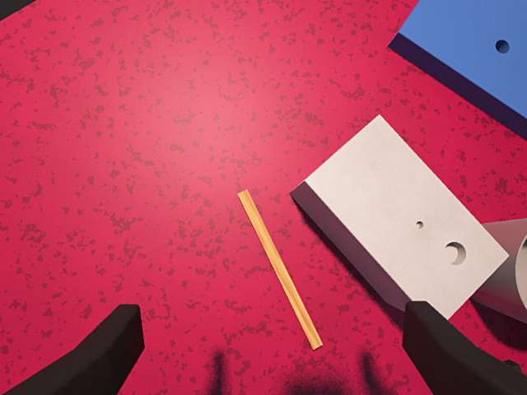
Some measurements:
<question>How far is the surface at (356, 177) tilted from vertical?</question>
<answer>90 degrees</answer>
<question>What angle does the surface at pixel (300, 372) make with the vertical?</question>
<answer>90 degrees</answer>
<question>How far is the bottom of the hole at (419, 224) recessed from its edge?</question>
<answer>0.4 centimetres</answer>
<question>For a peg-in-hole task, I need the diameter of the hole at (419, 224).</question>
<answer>0.5 centimetres</answer>
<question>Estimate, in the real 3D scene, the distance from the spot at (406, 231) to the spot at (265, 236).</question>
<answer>10.2 centimetres</answer>
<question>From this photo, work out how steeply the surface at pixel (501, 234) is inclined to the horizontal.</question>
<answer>85 degrees</answer>
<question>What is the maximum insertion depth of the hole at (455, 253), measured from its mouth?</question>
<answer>0.7 centimetres</answer>
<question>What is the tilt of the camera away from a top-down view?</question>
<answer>7 degrees</answer>
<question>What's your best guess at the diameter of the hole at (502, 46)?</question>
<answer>1.3 centimetres</answer>
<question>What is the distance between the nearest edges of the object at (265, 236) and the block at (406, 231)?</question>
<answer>3.1 centimetres</answer>
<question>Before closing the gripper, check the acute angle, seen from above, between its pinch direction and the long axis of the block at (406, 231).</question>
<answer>49 degrees</answer>
